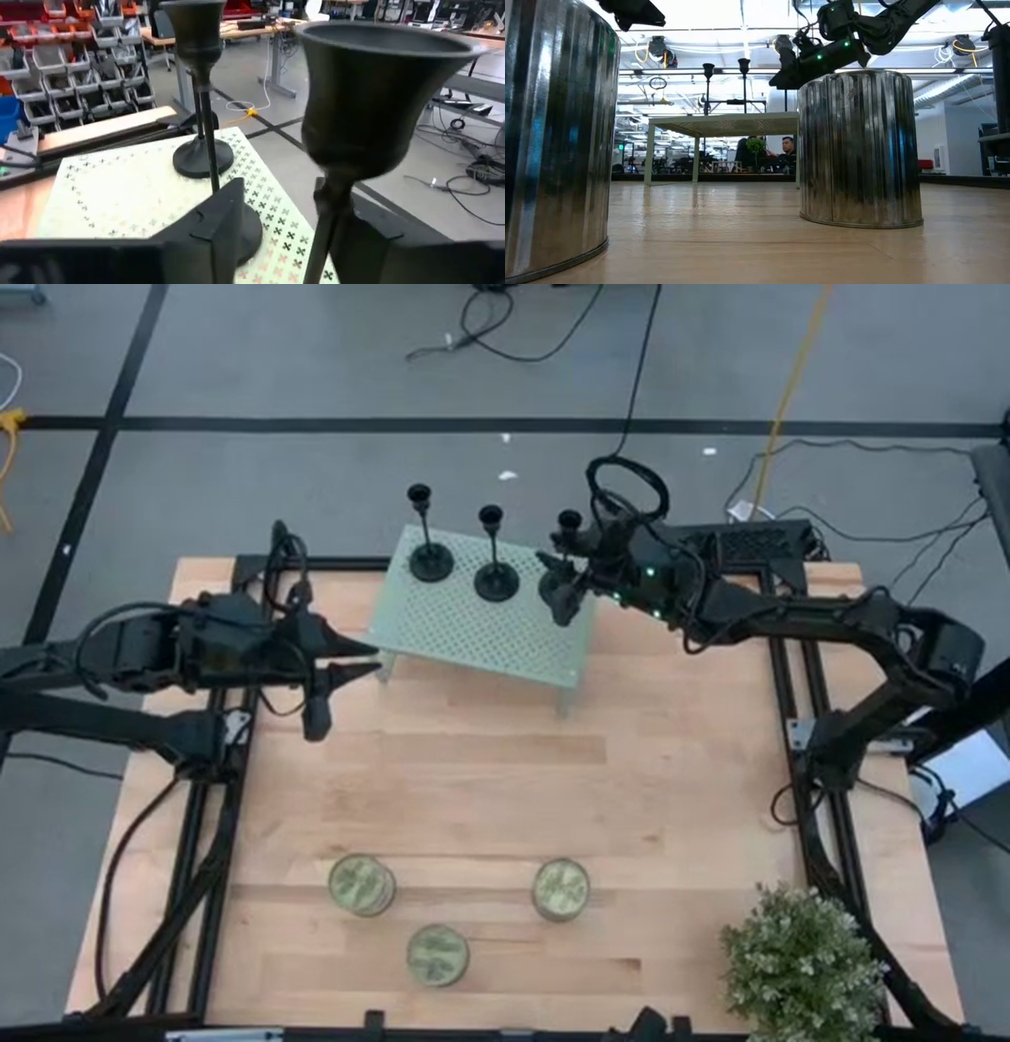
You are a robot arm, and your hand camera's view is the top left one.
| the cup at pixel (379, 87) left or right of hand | Right. |
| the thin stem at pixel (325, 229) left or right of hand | Right. |
